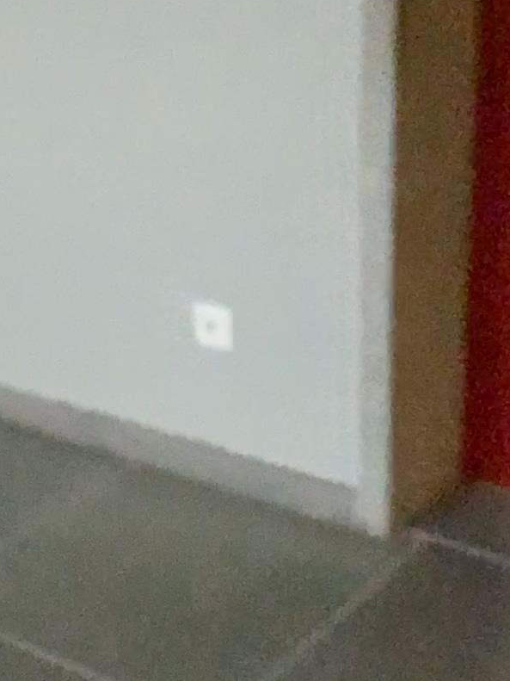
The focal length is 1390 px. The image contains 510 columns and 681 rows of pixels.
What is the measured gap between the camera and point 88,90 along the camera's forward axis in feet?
9.07

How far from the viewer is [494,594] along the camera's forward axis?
97.7 inches

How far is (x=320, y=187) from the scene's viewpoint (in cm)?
251

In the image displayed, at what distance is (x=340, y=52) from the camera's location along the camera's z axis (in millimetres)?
2391

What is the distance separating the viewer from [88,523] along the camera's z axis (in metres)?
2.75

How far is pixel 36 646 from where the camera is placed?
93.1 inches

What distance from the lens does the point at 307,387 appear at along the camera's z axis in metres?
2.69

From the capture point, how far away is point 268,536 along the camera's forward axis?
2.69 m
